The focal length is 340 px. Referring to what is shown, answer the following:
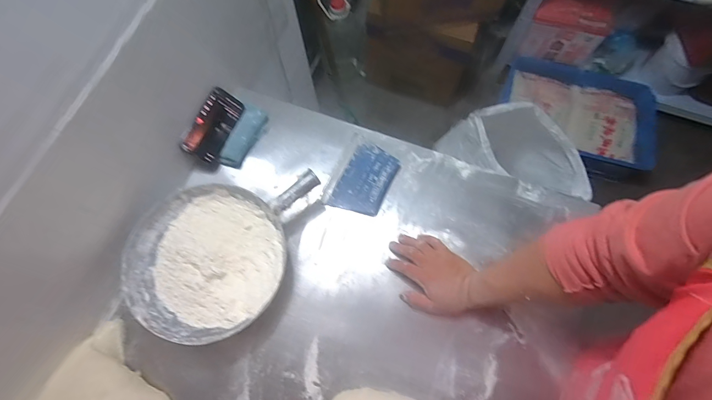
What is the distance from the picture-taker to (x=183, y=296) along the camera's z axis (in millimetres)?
573

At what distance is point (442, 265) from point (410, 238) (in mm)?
77

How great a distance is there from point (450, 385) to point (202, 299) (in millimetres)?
437

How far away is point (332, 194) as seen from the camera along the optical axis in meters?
0.67

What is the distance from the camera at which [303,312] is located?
23.78 inches

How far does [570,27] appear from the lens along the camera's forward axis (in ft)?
4.24

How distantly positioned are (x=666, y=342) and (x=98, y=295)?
85.7 centimetres

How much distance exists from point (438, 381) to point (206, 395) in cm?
38.4

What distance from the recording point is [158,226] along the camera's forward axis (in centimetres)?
59.4

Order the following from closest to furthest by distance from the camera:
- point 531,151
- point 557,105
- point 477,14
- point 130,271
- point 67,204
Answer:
point 130,271 → point 67,204 → point 531,151 → point 477,14 → point 557,105

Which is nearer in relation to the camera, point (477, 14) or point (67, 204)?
point (67, 204)

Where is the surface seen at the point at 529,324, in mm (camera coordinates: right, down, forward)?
(306, 219, 593)

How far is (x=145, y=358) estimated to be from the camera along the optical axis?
22.94 inches

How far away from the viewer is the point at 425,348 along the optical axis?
58.7 cm

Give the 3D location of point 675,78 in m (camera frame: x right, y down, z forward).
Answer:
(1.316, -0.501, 1.357)

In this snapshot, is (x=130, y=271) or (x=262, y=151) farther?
(x=262, y=151)

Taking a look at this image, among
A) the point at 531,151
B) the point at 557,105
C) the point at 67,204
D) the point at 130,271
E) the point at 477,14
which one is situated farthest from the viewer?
the point at 557,105

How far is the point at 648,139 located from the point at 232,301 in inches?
69.12

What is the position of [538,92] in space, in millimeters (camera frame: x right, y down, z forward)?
(781, -460, 1427)

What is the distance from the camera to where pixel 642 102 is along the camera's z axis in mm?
1425

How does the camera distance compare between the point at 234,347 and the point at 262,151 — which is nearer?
the point at 234,347

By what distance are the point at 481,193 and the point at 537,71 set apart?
1104mm

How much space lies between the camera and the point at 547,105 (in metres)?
1.40
